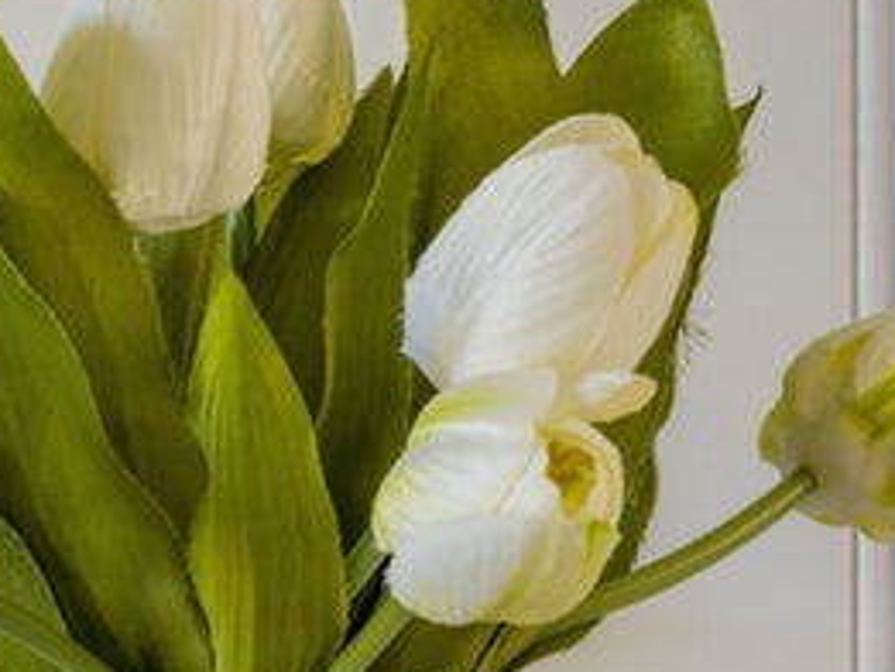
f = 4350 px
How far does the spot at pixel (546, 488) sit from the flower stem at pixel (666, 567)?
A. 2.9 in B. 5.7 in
A. 2.9 in
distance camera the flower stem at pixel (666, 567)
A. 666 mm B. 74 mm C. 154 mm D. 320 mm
A. 666 mm
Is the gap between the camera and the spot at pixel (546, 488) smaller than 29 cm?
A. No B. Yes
A. No
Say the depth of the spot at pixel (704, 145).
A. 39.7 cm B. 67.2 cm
B. 67.2 cm
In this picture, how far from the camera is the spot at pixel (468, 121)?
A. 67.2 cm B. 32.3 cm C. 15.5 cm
A. 67.2 cm
